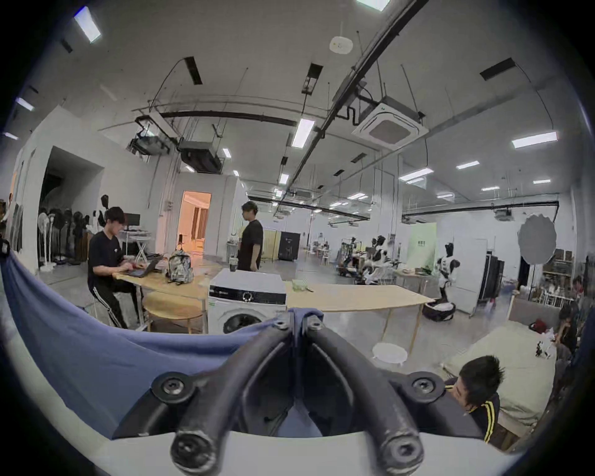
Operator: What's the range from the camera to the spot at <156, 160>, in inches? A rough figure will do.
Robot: 173 inches
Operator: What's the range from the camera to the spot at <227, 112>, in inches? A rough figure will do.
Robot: 118 inches
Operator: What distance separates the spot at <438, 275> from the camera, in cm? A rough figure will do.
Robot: 281 centimetres
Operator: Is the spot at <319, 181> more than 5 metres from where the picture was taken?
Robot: yes
